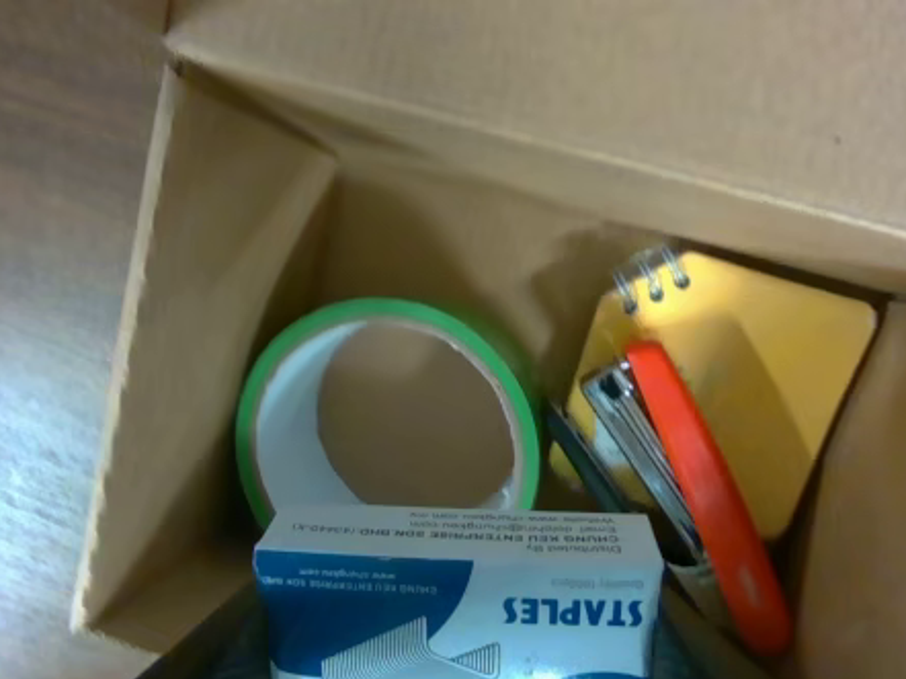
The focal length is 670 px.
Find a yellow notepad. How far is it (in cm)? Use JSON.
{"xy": [763, 337], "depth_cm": 20.2}
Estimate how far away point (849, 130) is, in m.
0.12
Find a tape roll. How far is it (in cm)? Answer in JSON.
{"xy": [290, 474], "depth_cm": 21.2}
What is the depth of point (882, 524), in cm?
17.1
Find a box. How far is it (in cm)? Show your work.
Location: (486, 643)
Opposite edges: (269, 621), (654, 621)
Size in pixels = 654 - 269 = 385 px
Actual size ≈ 4.8 cm
Distance = focal length · actual size / size in pixels = 670 · 4.8 / 385 = 8.4 cm
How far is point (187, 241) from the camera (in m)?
0.15
